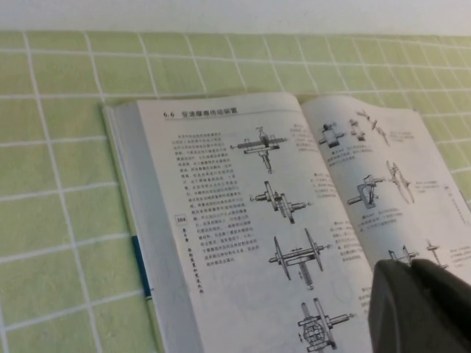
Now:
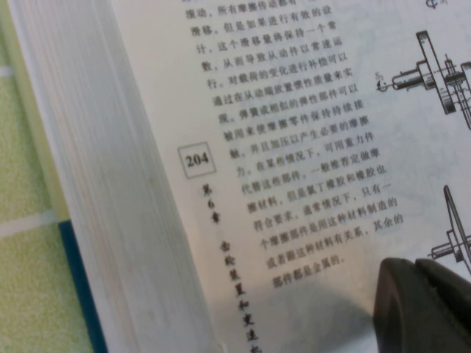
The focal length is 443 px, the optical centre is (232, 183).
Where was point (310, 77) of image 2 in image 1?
[225, 193]
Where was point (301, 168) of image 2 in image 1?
[220, 225]
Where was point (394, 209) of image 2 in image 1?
[255, 243]
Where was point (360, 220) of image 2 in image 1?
[242, 246]
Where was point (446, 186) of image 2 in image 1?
[275, 236]
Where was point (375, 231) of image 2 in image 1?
[248, 250]
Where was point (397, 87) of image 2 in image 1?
[257, 200]
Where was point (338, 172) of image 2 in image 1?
[234, 228]
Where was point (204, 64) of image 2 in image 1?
[185, 187]
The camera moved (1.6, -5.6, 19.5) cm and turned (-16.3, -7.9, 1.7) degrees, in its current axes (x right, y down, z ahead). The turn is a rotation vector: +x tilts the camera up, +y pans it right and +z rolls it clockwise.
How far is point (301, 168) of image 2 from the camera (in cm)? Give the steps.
In image 1: (220, 225)
Lens distortion: small
Corrected for the turn = (220, 225) rotated by (16.3, 7.9, -1.7) degrees = (281, 97)
Parallax in y = 97 - 168 = -71 px
Pixels from centre = 97 - 183 = -86 px
Depth = (focal length × move down - pixels from centre × move ahead) / parallax = (443 × (-5.6) - (-86) × 19.5) / (-71) = (-2480.8 - (-1677)) / (-71) = -803.8 / (-71) = 11.3 cm
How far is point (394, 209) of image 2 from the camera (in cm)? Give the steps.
In image 1: (255, 243)
Lens distortion: small
Corrected for the turn = (255, 243) rotated by (16.3, 7.9, -1.7) degrees = (318, 114)
Parallax in y = 114 - 209 = -95 px
Pixels from centre = 114 - 183 = -69 px
Depth = (focal length × move down - pixels from centre × move ahead) / parallax = (443 × (-5.6) - (-69) × 19.5) / (-95) = (-2480.8 - (-1345.5)) / (-95) = -1135.3 / (-95) = 12.0 cm
